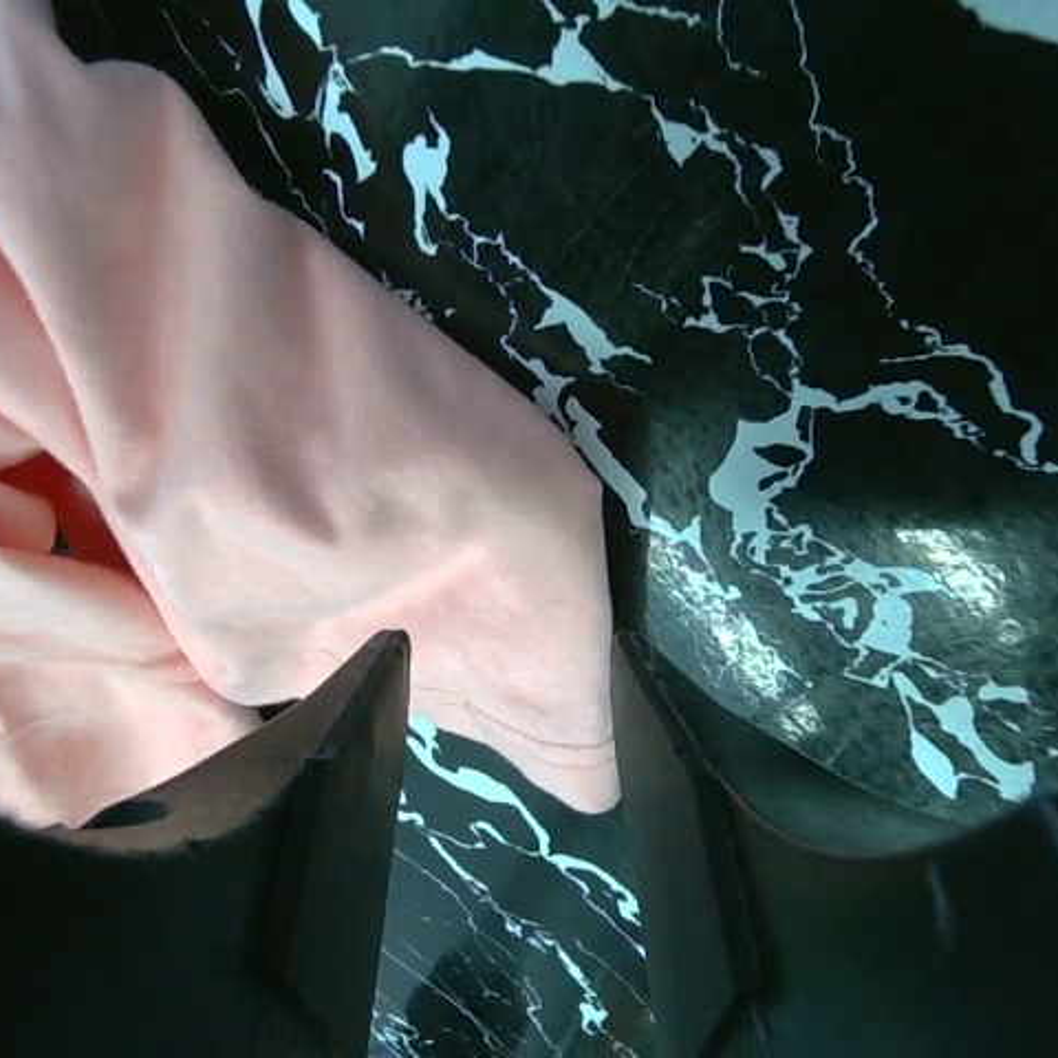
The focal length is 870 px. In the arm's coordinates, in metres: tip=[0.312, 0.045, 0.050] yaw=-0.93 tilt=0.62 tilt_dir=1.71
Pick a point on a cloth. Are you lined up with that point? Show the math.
Cloth: pixel (71, 336)
Going straight down, the gripper lands at: (585, 569)
Error right in the image ≈ -0.086 m
Error up in the image ≈ 0.044 m
Image right, in the arm's axes = (cos(yaw), sin(yaw)) = (cos(-0.93), sin(-0.93)) = (0.598, -0.802)
Image up, in the arm's axes = (-sin(yaw), cos(yaw)) = (0.802, 0.598)
Move = error right × image right + error up × image up = -0.086 × (0.598, -0.802) + 0.044 × (0.802, 0.598) = (-0.016, 0.095) m
Target = tip + move = (0.312, 0.045) + (-0.016, 0.095) = (0.296, 0.140) m
Length of the move = √((-0.016)² + 0.095²) = 0.096 m
Lined up (within 0.02 m)? 0.096 ≥ 0.02, so no
